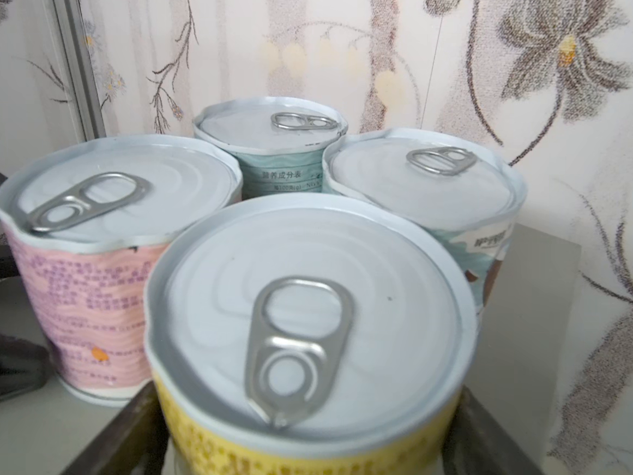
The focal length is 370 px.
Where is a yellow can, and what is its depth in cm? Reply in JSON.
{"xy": [311, 310], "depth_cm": 8.2}
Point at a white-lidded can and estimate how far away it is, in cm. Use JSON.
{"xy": [92, 210], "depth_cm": 11.2}
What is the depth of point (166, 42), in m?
0.53
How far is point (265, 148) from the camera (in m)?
0.15
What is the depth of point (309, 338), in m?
0.07
